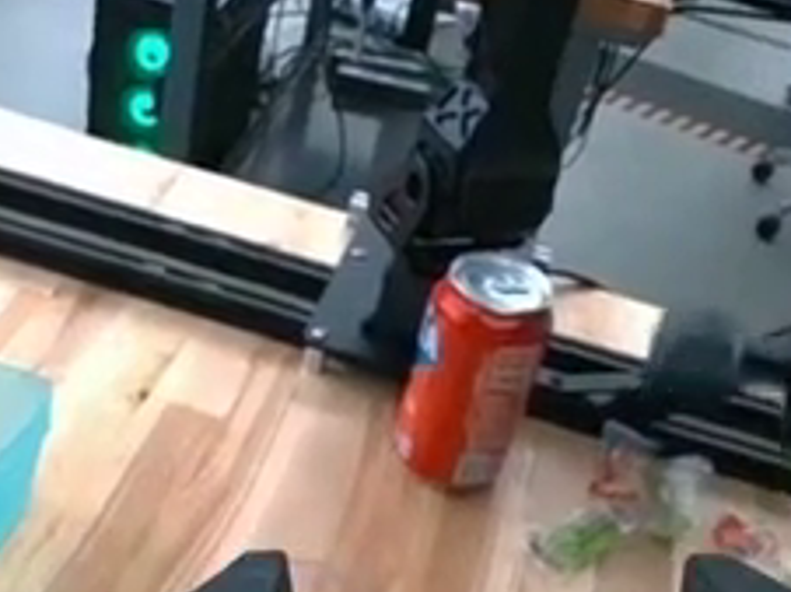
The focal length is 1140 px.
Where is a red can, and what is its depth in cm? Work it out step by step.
Pixel: (484, 331)
Edge pixels: (439, 486), (508, 255)
Size in pixels = sqrt((508 - 439)**2 + (486 - 255)**2) = 241 px
Physical size ~ 13.3 cm
Depth = focal length * physical size / size in pixels = 1140 * 13.3 / 241 = 62.9 cm
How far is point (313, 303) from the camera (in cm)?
74.0
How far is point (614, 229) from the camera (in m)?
2.947
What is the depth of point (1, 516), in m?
0.528
